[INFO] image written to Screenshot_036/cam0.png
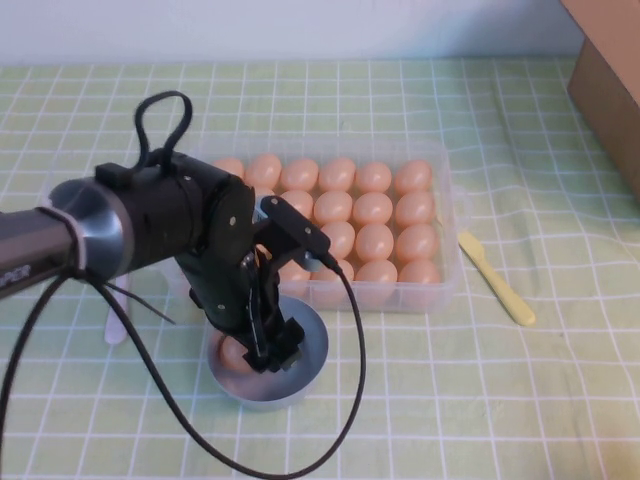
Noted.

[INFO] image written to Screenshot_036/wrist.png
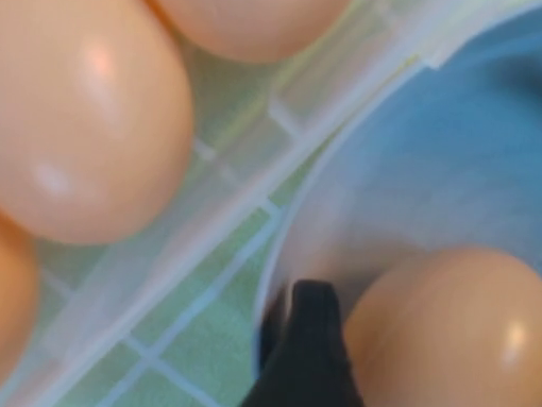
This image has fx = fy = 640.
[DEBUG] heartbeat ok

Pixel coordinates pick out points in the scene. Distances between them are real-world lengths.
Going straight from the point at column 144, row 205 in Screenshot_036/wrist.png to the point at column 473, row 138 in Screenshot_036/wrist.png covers 7.8cm.
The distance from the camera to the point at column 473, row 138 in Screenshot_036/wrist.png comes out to 15.1cm.
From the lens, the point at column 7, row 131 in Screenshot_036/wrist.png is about 11.0cm away.
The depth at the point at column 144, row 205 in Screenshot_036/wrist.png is 12.3cm.
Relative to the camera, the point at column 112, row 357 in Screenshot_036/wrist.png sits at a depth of 17.0cm.
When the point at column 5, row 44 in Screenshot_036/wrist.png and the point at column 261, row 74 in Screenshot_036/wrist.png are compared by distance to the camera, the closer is the point at column 5, row 44 in Screenshot_036/wrist.png.
